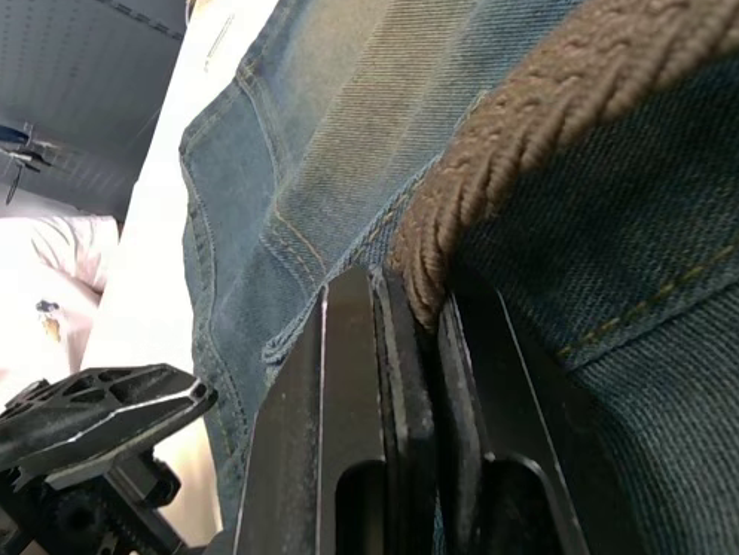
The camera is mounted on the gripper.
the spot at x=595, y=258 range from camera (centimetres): 8.7
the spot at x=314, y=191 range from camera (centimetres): 17.5
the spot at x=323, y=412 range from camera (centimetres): 6.3
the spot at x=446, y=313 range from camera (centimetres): 7.9
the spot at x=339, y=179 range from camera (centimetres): 16.8
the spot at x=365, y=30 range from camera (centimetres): 21.2
